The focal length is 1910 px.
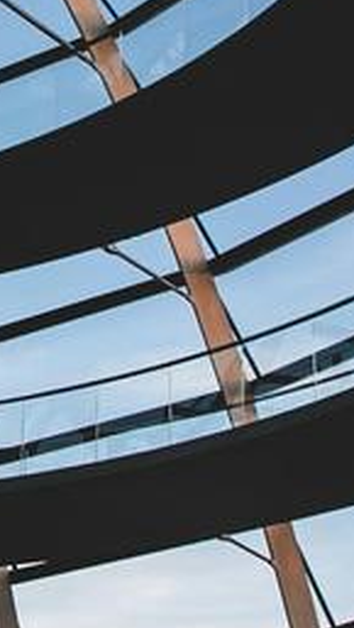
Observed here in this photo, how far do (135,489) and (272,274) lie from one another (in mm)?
3821

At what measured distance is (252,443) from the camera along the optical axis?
21.5 metres

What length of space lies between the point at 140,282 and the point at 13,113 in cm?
345

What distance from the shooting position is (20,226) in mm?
25407

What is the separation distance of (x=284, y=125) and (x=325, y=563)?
6866 millimetres

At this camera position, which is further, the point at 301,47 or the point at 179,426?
the point at 179,426

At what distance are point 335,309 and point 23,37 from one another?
8.21m

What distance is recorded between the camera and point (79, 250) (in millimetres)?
25687

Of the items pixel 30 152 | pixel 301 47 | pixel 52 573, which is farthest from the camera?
pixel 52 573

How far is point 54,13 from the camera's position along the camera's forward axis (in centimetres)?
2813

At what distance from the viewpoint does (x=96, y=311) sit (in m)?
28.3

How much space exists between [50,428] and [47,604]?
3.19 m

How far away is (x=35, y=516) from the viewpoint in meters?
25.3

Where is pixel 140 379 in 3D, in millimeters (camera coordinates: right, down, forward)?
(-500, 897, 26528)

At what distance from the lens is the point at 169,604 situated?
27.3 m

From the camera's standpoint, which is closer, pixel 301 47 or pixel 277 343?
pixel 301 47

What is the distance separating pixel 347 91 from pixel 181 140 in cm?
254

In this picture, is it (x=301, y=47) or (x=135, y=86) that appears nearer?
(x=301, y=47)

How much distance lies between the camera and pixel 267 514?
23.6 m

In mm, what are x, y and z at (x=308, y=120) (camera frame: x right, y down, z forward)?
(1444, -2109, 20881)

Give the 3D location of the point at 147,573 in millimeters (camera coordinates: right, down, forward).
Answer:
(-410, 3680, 27896)

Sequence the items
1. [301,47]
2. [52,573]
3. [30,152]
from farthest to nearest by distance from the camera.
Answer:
[52,573]
[30,152]
[301,47]

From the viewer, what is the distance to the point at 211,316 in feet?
85.5
